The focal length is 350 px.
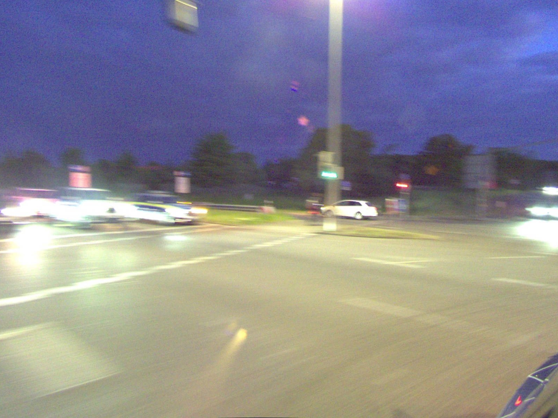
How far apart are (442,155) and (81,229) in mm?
62818

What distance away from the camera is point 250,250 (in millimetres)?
9313

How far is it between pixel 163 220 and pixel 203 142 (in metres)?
31.3

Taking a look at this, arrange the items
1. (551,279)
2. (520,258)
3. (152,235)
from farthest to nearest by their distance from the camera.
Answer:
(152,235) > (520,258) > (551,279)

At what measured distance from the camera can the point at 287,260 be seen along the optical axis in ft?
26.8

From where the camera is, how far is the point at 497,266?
840 cm

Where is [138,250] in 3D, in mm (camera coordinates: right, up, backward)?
(-3571, -1030, -8662)

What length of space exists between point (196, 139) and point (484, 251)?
41.0 meters

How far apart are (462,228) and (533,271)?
41.3 feet

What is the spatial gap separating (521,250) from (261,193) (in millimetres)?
38501

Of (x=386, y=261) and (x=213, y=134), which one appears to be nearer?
(x=386, y=261)

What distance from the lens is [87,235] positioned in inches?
442

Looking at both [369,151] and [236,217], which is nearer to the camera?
[236,217]

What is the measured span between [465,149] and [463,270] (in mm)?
60111

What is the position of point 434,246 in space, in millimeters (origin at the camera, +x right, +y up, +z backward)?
(5085, -1169, -11638)

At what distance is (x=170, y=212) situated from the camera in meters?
16.0

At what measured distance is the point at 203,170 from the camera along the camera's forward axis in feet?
149

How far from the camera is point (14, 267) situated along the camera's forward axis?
6.16 m

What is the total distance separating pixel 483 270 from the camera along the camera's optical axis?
791 cm

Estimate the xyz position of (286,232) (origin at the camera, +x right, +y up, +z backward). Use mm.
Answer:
(279, -937, -14388)

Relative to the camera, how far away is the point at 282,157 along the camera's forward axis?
50.7m

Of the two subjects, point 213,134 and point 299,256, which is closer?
point 299,256

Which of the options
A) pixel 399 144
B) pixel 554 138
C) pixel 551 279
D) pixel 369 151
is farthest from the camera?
pixel 399 144
